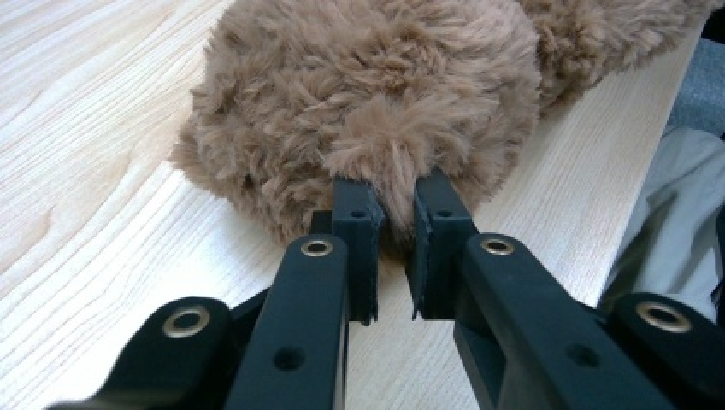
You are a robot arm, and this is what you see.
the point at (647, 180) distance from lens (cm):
28
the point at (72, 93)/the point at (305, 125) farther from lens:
point at (72, 93)
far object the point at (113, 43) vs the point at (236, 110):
point at (113, 43)
